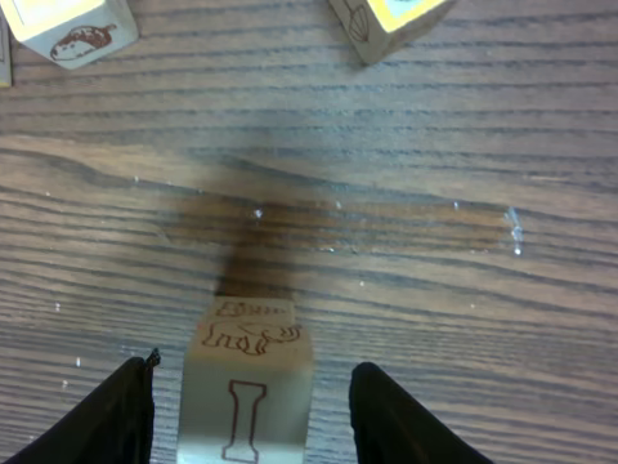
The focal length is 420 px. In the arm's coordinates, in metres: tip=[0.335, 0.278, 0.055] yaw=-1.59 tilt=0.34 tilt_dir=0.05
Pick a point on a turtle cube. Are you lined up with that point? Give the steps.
Turtle cube: pixel (247, 362)
Where the gripper would land: (261, 383)
Gap right in the image ~ -0.003 m
Gap up in the image ~ 0.006 m
Image right, in the arm's axes = (cos(yaw), sin(yaw)) = (cos(-1.59), sin(-1.59)) = (-0.019, -1.000)
Image up, in the arm's axes = (-sin(yaw), cos(yaw)) = (1.000, -0.019)
Move = gap right * image right + gap up * image up = -0.003 * (-0.019, -1.000) + 0.006 * (1.000, -0.019) = (0.006, 0.003) m
New position = tip + move = (0.335, 0.278) + (0.006, 0.003) = (0.341, 0.281) m
Length of the move = sqrt(0.006**2 + 0.003**2) = 0.007 m
Lined up (within 0.02 m)? 0.007 < 0.02, so yes
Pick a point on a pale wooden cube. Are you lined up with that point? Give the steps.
Pale wooden cube: pixel (74, 31)
Where the gripper would land: (261, 383)
Gap right in the image ~ -0.060 m
Gap up in the image ~ 0.093 m
Image right, in the arm's axes = (cos(yaw), sin(yaw)) = (cos(-1.59), sin(-1.59)) = (-0.019, -1.000)
Image up, in the arm's axes = (-sin(yaw), cos(yaw)) = (1.000, -0.019)
Move = gap right * image right + gap up * image up = -0.060 * (-0.019, -1.000) + 0.093 * (1.000, -0.019) = (0.094, 0.058) m
New position = tip + move = (0.335, 0.278) + (0.094, 0.058) = (0.429, 0.336) m
Length of the move = sqrt(0.094**2 + 0.058**2) = 0.110 m
Lined up (within 0.02 m)? 0.110 >= 0.02, so no
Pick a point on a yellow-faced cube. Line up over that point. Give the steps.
Yellow-faced cube: pixel (385, 23)
Where the gripper would land: (261, 383)
Gap right in the image ~ 0.033 m
Gap up in the image ~ 0.091 m
Image right, in the arm's axes = (cos(yaw), sin(yaw)) = (cos(-1.59), sin(-1.59)) = (-0.019, -1.000)
Image up, in the arm's axes = (-sin(yaw), cos(yaw)) = (1.000, -0.019)
Move = gap right * image right + gap up * image up = 0.033 * (-0.019, -1.000) + 0.091 * (1.000, -0.019) = (0.090, -0.035) m
New position = tip + move = (0.335, 0.278) + (0.090, -0.035) = (0.425, 0.243) m
Length of the move = sqrt(0.090**2 + (-0.035)**2) = 0.097 m
Lined up before the move (within 0.02 m)? 0.097 >= 0.02, so no
